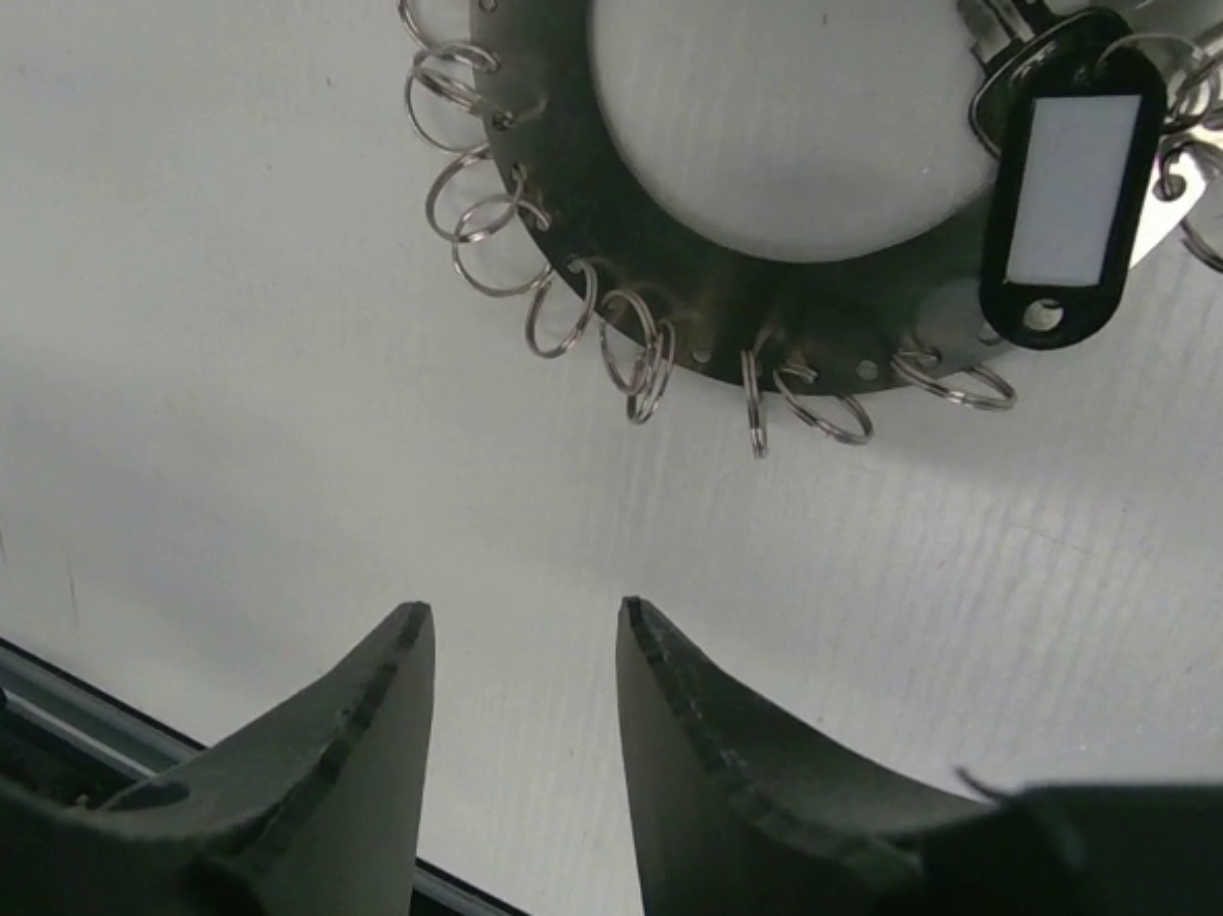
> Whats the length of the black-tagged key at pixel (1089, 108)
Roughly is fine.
It measures roughly 46 mm.
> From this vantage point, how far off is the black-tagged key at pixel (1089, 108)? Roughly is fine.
141 mm from the camera.
